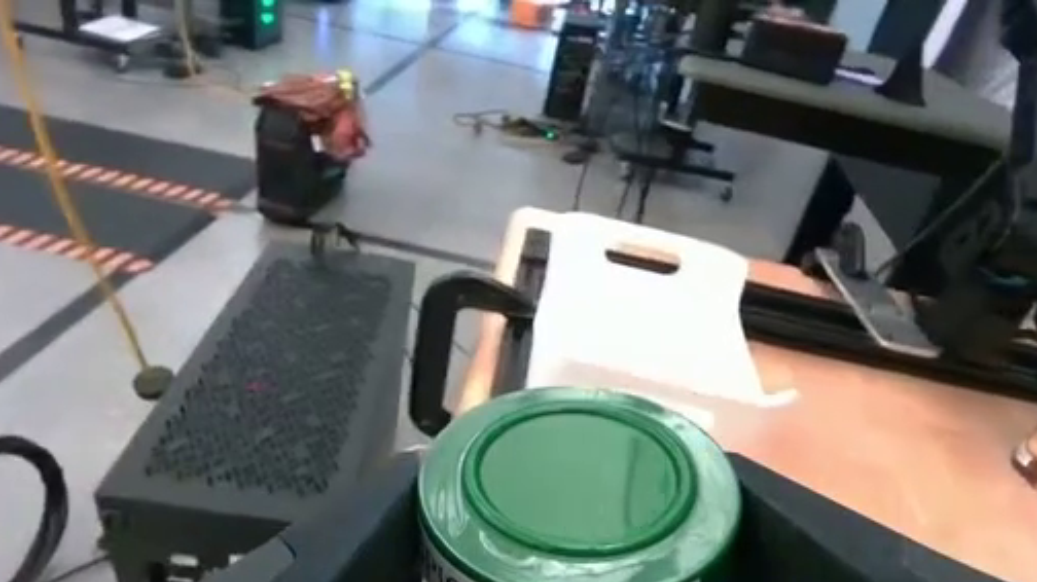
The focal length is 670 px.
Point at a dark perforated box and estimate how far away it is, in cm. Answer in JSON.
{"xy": [268, 428], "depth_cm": 74.2}
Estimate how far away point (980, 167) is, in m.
0.761
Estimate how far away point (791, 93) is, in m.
0.759
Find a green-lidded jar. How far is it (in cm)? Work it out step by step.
Pixel: (579, 502)
Edges: (424, 531), (735, 531)
Apparent span = 735 - 424 = 311 px
True span ≈ 3.8 cm
Distance = focal length * true span / apparent span = 670 * 3.8 / 311 = 8.2 cm
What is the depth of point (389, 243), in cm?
237.4
